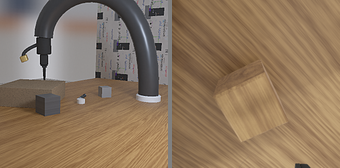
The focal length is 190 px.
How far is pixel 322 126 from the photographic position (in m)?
0.153

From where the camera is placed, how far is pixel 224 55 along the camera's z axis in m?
0.128

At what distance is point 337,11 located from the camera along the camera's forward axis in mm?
122

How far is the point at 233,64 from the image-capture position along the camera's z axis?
0.130 meters

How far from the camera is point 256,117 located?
109mm

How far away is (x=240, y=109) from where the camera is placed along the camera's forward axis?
0.349 feet

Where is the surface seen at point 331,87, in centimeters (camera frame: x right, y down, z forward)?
(5.5, 0.2, 14.1)

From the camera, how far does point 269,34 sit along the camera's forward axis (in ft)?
0.408

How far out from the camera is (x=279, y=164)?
0.164 meters

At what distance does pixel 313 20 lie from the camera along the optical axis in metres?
0.123

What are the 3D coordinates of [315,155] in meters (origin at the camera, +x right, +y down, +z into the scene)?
(0.050, 0.060, 0.163)

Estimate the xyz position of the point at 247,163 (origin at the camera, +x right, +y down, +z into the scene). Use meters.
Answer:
(-0.007, 0.067, 0.162)
